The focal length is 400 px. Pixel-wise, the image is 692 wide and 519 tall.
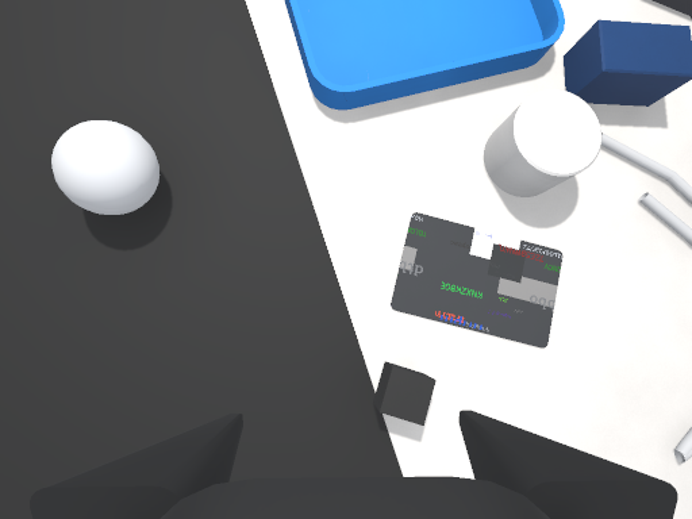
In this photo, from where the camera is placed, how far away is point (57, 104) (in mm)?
210

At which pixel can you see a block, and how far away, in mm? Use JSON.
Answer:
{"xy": [404, 393], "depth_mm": 182}

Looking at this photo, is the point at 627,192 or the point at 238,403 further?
the point at 627,192

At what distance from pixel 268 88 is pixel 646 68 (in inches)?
7.71

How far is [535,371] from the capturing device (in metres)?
0.209

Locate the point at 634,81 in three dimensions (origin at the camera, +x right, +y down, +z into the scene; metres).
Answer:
(0.152, -0.093, 0.210)

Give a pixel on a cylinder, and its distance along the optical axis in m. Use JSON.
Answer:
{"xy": [542, 143], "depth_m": 0.188}

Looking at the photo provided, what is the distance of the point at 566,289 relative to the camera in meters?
0.217

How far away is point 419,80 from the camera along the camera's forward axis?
21.2cm

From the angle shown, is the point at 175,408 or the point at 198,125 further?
the point at 198,125

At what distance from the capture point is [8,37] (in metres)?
0.213

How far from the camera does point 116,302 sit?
0.199 m

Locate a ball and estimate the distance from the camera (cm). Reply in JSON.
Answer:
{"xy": [106, 166], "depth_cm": 16.7}

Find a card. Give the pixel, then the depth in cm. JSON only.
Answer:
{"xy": [477, 280], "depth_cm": 21.3}

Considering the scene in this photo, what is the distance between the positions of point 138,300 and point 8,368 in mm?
66

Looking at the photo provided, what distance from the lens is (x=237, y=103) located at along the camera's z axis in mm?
217

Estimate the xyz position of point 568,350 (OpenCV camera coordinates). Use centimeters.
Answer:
(11.8, 4.8, 21.2)

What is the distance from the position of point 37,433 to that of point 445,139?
25.2 centimetres

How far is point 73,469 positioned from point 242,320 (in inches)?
4.01

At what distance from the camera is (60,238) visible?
201 mm
